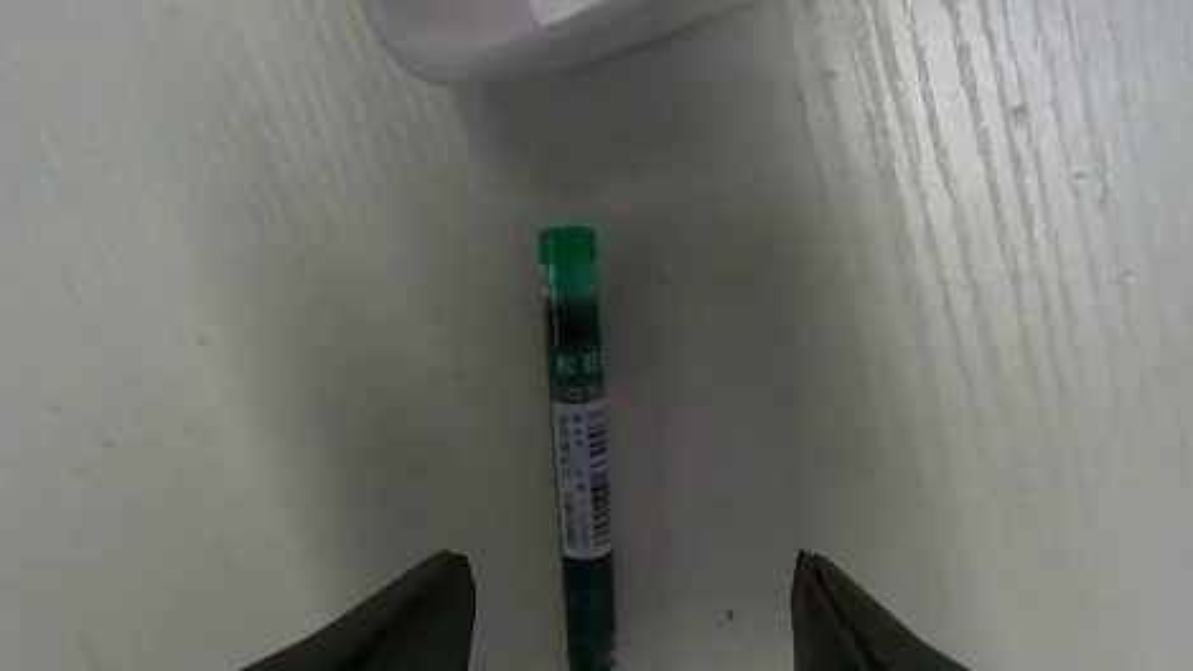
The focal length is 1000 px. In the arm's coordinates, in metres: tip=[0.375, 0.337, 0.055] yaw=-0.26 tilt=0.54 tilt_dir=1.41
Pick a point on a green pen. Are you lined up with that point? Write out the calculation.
Green pen: at (565, 245)
Where the gripper would land: (650, 483)
Error right in the image ~ -0.014 m
Error up in the image ~ 0.044 m
Image right, in the arm's axes = (cos(yaw), sin(yaw)) = (cos(-0.26), sin(-0.26)) = (0.966, -0.257)
Image up, in the arm's axes = (-sin(yaw), cos(yaw)) = (0.257, 0.966)
Move = error right * image right + error up * image up = -0.014 * (0.966, -0.257) + 0.044 * (0.257, 0.966) = (-0.002, 0.046) m
Goal = tip + move = (0.375, 0.337) + (-0.002, 0.046) = (0.373, 0.383) m
Length of the move = sqrt((-0.002)**2 + 0.046**2) = 0.046 m
Lined up (within 0.02 m)? 0.046 >= 0.02, so no
